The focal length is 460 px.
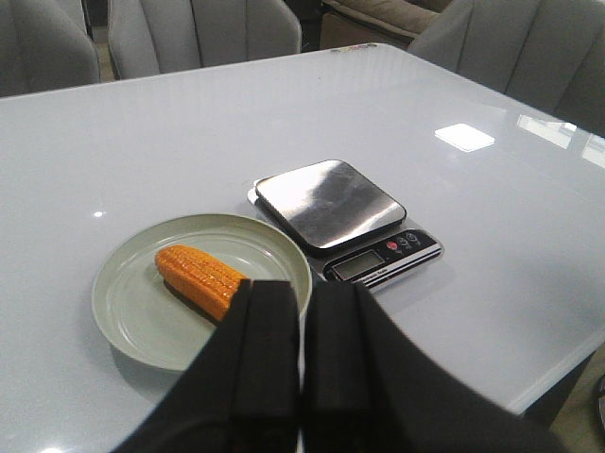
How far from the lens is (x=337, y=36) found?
2018mm

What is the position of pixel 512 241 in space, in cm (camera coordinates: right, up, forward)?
(25.2, -4.3, 56.2)

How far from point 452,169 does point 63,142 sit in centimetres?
56.7

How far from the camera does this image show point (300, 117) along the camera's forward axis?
31.41 inches

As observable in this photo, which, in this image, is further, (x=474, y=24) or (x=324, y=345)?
(x=474, y=24)

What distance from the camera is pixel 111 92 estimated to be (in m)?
0.827

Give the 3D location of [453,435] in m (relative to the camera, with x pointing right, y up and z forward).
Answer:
(0.020, -0.030, 0.062)

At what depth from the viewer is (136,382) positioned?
1.224 feet

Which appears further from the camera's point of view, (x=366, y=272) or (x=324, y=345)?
(x=366, y=272)

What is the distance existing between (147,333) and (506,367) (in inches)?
12.44

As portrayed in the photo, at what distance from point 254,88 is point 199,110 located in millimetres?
142

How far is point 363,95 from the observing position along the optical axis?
2.933ft

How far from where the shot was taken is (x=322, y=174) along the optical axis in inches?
22.75

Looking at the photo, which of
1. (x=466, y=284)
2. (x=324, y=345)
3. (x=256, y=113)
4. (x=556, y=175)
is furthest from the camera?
(x=256, y=113)

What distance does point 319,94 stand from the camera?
2.896 feet

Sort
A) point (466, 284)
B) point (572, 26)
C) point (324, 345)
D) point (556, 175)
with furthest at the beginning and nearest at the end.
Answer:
point (572, 26), point (556, 175), point (466, 284), point (324, 345)

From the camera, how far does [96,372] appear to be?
14.90 inches

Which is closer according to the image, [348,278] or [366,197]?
[348,278]

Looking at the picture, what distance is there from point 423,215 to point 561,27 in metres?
0.708

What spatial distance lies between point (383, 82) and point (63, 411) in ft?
2.647

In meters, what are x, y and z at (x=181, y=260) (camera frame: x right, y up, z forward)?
(-0.113, -0.051, 0.431)

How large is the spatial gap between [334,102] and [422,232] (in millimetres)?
412

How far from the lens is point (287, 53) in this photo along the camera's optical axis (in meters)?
1.230
